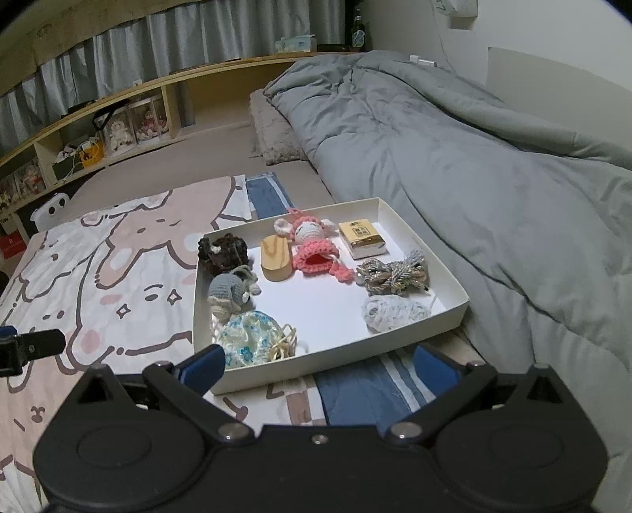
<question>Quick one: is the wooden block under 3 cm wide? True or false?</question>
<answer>False</answer>
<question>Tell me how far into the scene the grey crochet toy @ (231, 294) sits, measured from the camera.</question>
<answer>35.9 cm</answer>
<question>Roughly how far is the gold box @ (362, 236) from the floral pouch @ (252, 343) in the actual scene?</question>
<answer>23.8 cm</answer>
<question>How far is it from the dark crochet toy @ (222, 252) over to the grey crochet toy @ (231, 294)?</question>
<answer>7.0 cm</answer>
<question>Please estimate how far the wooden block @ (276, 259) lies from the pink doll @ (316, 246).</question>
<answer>6.6 cm</answer>
